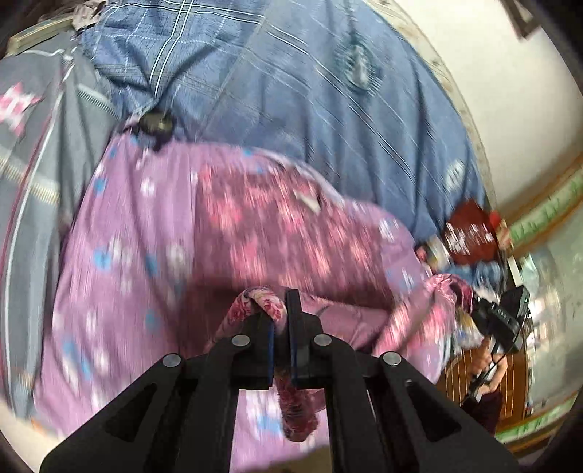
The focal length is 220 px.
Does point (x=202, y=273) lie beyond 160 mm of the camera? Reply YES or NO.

YES

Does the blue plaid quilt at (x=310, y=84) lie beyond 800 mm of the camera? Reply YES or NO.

NO

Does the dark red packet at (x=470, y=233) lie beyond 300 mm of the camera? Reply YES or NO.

YES

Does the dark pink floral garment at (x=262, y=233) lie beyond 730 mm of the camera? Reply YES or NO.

NO

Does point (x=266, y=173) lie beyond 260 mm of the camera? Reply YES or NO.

YES

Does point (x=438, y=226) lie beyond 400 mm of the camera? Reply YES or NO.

YES

